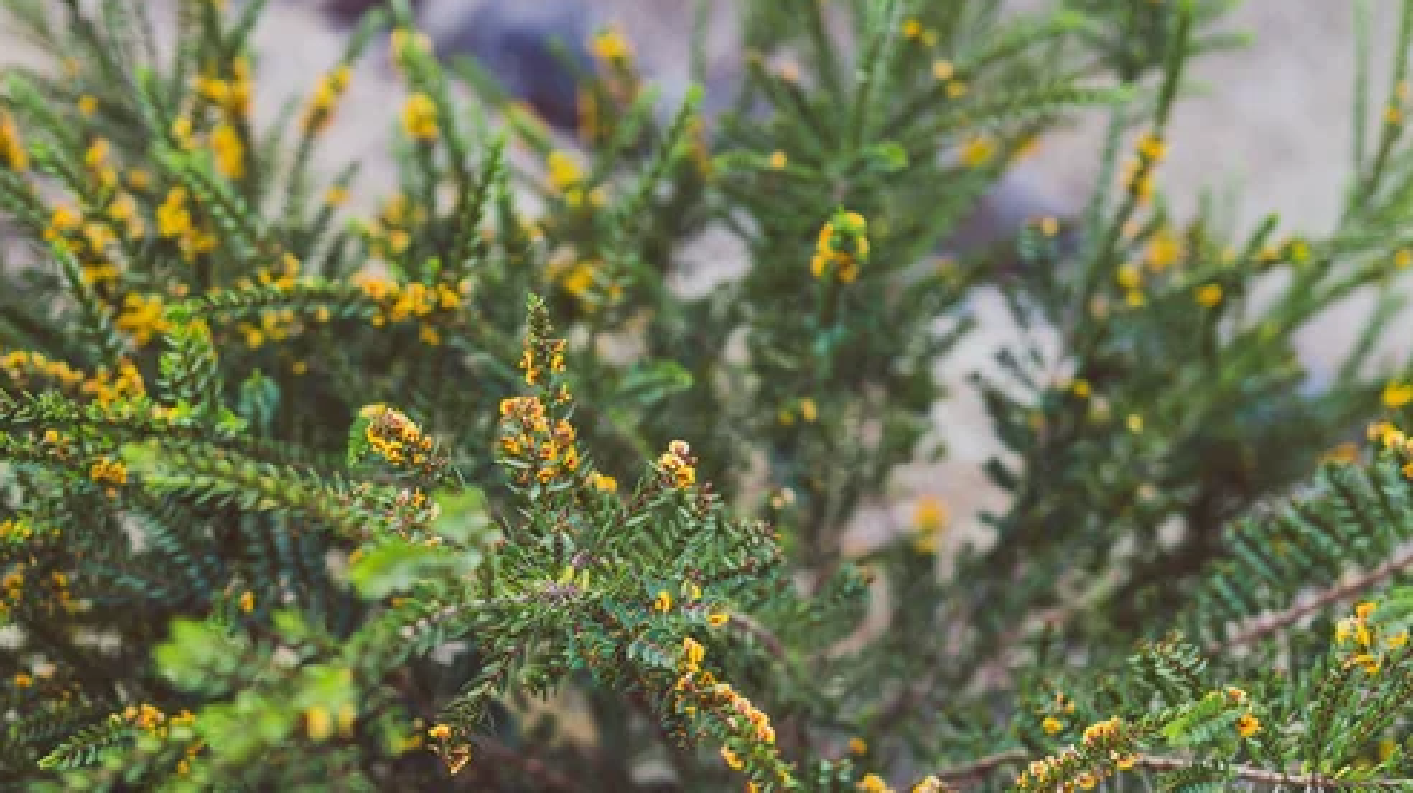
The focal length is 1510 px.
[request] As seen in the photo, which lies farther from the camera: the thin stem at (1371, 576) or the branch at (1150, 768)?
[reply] the thin stem
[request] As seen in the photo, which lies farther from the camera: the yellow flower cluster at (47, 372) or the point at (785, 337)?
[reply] the point at (785, 337)
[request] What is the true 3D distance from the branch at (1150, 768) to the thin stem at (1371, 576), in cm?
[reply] ~19.7 cm
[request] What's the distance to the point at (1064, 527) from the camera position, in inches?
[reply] ~40.5 in
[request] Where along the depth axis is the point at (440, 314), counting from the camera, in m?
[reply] ~0.774 m
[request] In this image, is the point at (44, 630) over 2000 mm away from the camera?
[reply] no
